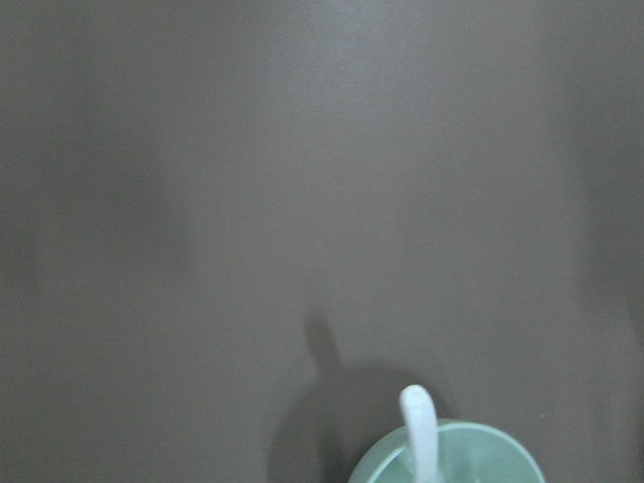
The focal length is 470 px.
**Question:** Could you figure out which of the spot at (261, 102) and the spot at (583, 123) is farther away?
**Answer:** the spot at (583, 123)

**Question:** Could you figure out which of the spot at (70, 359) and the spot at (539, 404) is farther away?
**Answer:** the spot at (539, 404)

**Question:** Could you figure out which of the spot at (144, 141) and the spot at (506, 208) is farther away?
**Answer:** the spot at (506, 208)

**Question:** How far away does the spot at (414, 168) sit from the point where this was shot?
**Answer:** around 12.6 in

